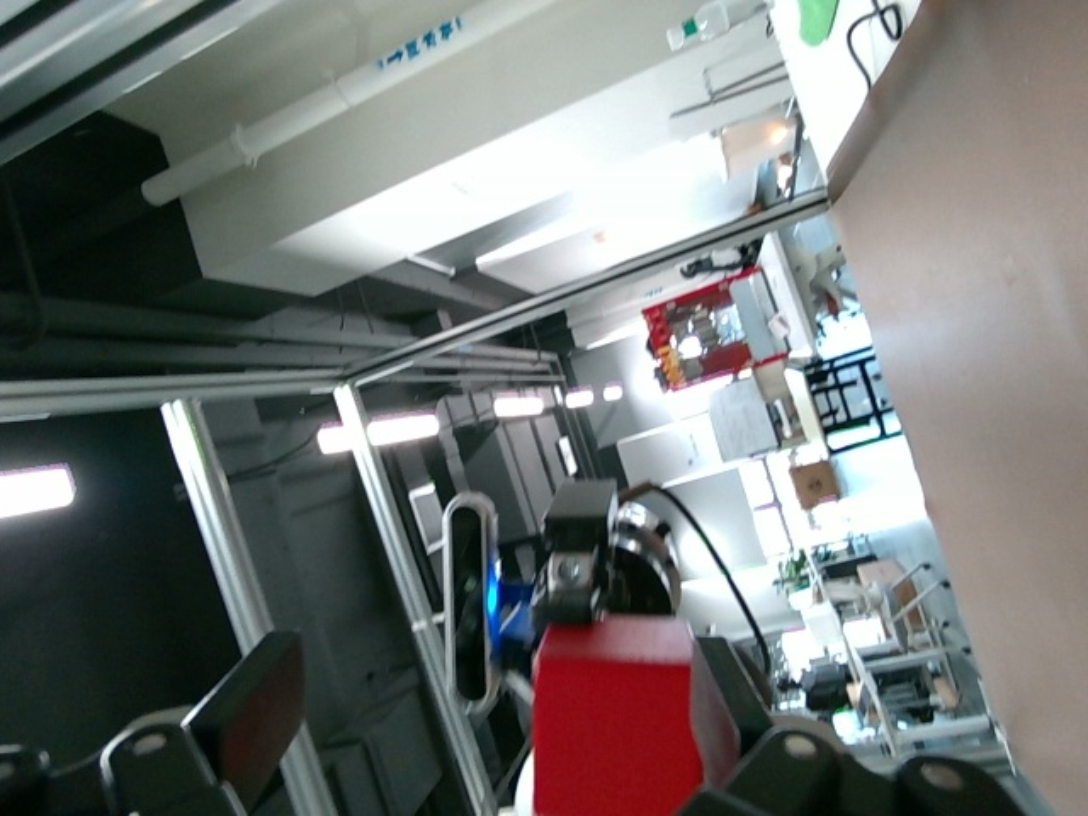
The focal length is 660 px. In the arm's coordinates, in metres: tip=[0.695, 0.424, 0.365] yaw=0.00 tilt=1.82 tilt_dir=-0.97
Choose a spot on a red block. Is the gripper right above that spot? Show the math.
Red block: at (614, 743)
Spot straight below the gripper: right of the image
Offset right in the image ≈ 0.092 m (as if seen from straight overhead; perspective puts the point's pixel left of the landing spot)
Offset up in the image ≈ -0.008 m
Image right, in the arm's axes = (cos(yaw), sin(yaw)) = (cos(0.00), sin(0.00)) = (1.000, 0.000)
Image up, in the arm's axes = (-sin(yaw), cos(yaw)) = (0.000, 1.000)
Move = offset right × image right + offset up × image up = 0.092 × (1.000, 0.000) + (-0.008) × (0.000, 1.000) = (0.092, -0.008) m
Target = tip + move = (0.695, 0.424) + (0.092, -0.008) = (0.787, 0.416) m
Length of the move = √(0.092² + (-0.008)²) = 0.092 m
Lined up (within 0.02 m)? 0.092 ≥ 0.02, so no
